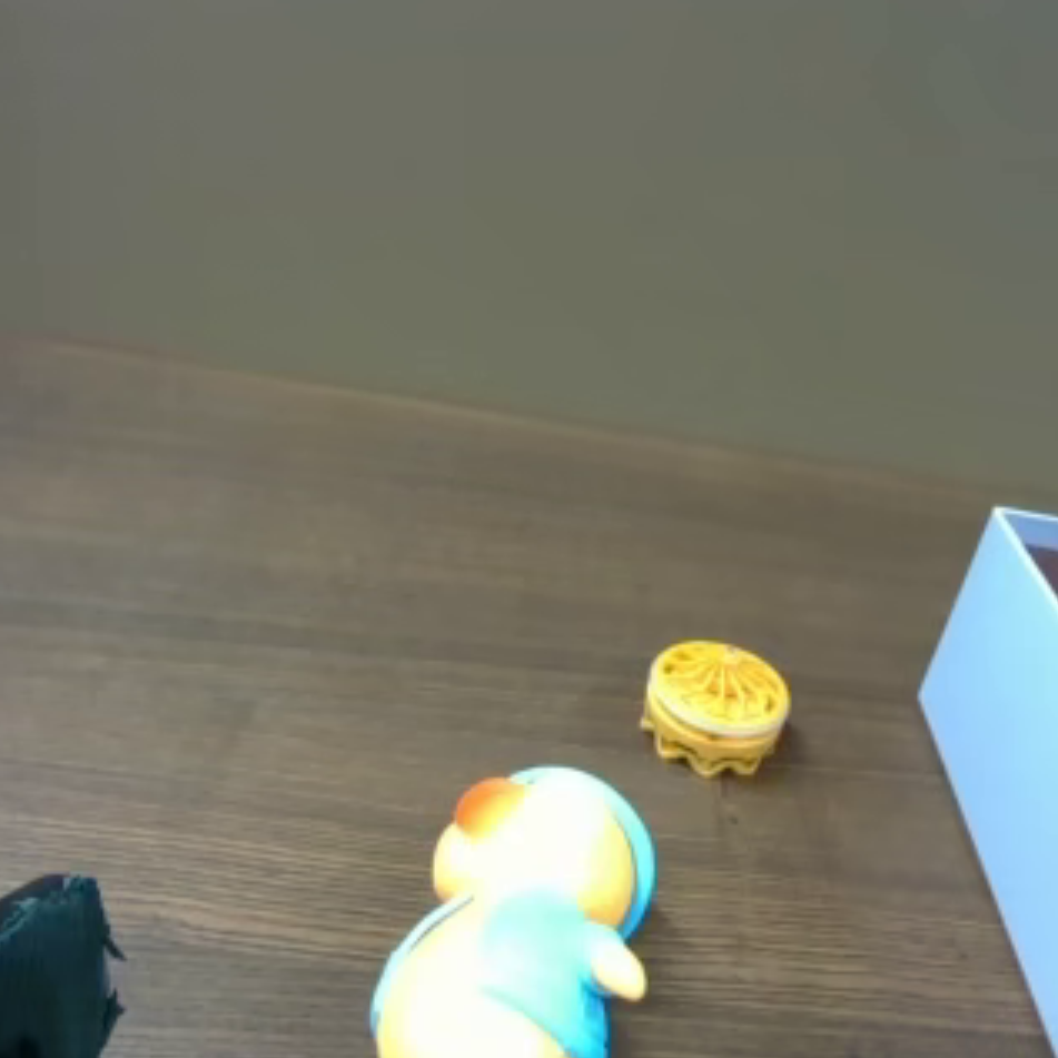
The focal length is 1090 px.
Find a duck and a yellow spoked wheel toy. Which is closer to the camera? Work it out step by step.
Duck: pixel (502, 976), depth ≈ 23.4 cm
Yellow spoked wheel toy: pixel (715, 692), depth ≈ 38.4 cm
Compare the depths: 23.4 < 38.4
Answer: duck
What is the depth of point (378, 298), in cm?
59.1
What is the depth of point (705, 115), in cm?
54.8
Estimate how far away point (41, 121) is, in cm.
54.1
